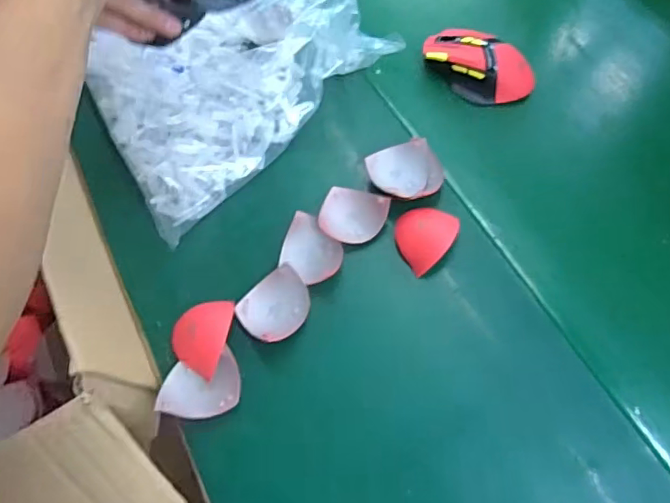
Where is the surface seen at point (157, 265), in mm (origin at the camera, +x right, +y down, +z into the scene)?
(-154, 9, 483)

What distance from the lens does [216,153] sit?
49.5cm

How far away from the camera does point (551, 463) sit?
1.318 ft

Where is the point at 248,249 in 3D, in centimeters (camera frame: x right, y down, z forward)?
(-7.8, -0.5, 50.0)

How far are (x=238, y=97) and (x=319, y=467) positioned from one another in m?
0.349

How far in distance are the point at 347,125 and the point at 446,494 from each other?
344 mm

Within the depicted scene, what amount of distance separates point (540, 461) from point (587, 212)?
0.249 meters

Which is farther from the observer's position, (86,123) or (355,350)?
(86,123)

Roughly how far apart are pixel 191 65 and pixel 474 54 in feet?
0.957

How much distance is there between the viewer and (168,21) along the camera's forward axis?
1.453ft

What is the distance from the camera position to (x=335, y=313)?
18.01 inches

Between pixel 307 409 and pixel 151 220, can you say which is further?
pixel 151 220

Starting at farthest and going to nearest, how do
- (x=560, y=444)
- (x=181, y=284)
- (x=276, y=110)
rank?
(x=276, y=110) → (x=181, y=284) → (x=560, y=444)

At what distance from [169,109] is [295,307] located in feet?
0.775

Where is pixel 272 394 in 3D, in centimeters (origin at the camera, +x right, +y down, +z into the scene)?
(-4.7, 11.0, 43.6)

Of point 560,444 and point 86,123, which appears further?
point 86,123

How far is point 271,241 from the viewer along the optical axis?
506 mm

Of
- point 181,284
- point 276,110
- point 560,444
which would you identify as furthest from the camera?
point 276,110

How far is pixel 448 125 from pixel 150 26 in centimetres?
30.6

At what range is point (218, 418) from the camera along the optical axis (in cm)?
42.8

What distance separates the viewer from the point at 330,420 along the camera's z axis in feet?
1.414

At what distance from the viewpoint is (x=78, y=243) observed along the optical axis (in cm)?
48.9

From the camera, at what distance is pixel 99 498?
40.0cm
